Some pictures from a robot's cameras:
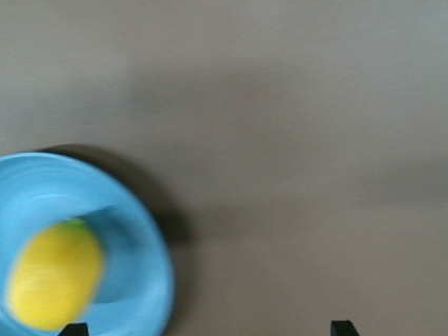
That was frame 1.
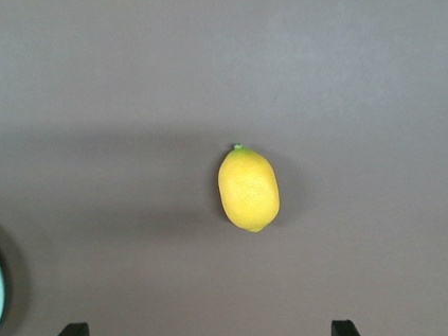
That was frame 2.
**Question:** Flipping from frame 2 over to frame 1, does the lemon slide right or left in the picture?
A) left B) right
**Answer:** A

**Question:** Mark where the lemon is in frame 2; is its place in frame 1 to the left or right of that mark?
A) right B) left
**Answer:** B

